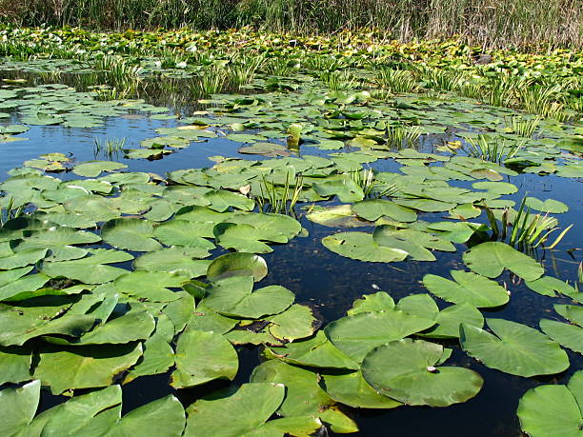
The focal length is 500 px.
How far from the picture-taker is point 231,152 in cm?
346

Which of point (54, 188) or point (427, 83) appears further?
point (427, 83)

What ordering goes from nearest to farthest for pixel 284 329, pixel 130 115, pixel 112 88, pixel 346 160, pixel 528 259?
pixel 284 329 → pixel 528 259 → pixel 346 160 → pixel 130 115 → pixel 112 88

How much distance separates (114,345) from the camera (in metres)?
1.40

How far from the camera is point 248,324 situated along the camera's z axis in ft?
5.10

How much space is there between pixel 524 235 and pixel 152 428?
1677mm

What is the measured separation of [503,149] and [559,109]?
194 cm

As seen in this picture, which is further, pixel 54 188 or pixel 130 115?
pixel 130 115

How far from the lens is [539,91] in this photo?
5.52 m

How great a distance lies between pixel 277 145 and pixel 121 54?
6.45 m

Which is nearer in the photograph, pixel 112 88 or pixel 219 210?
pixel 219 210

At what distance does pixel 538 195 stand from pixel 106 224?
2.36m

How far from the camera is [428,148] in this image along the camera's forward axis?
12.5 ft

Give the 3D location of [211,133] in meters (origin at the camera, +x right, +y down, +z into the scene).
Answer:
(-0.62, -0.66, 3.88)

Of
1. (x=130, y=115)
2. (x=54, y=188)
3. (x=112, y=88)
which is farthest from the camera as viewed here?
(x=112, y=88)

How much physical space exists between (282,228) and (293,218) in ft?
0.60

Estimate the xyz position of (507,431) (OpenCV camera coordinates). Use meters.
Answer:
(0.52, 0.52, 1.21)

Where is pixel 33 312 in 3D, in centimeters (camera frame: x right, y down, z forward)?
(-78, 28, 151)

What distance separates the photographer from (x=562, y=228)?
2.43m

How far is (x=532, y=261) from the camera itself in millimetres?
1993

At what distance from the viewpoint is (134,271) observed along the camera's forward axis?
5.79ft

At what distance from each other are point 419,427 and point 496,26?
9.59 m

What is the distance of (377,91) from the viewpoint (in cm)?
605
